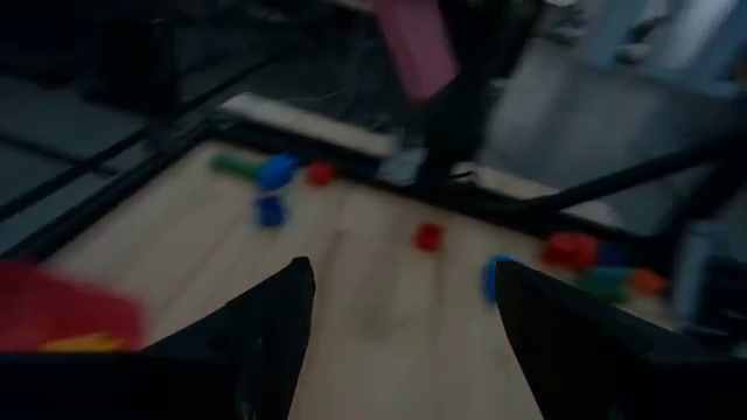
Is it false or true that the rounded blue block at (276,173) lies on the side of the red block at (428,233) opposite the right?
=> true
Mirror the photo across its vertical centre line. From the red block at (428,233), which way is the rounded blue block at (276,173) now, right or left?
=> right
